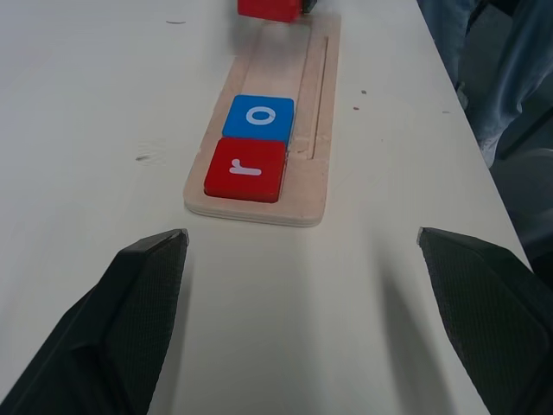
### Need depth of the spot at (381, 113) from the camera.
[a] 7.0 inches [b] 10.3 inches [c] 4.8 inches [d] 3.3 inches
[a]

### Which one is more distant from the lens: the spot at (285, 233) or the spot at (162, 337)?
[a] the spot at (285, 233) [b] the spot at (162, 337)
[a]

### At what distance from the camera does the spot at (362, 272) appear?
[a] 2.3 inches [b] 10.6 inches [c] 5.0 inches [d] 22.6 inches
[c]

### depth of the spot at (355, 63)
[a] 8.1 inches [b] 16.5 inches
[a]

### Give the depth of the spot at (276, 32) relative to the camera.
[a] 31.1 inches [b] 4.5 inches [c] 8.6 inches [d] 16.3 inches
[c]

### What's the distance to the spot at (322, 277) from the camera position?
[a] 13.3 inches [b] 8.1 inches [c] 3.0 inches [d] 4.9 inches
[d]

### What's the spatial distance between the spot at (362, 272) and the spot at (276, 32)?
[a] 9.8 inches [b] 4.5 inches [c] 6.7 inches
[c]

